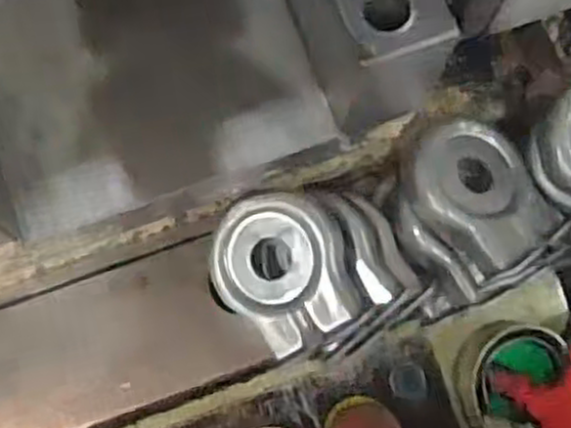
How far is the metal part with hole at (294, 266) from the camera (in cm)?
56.7
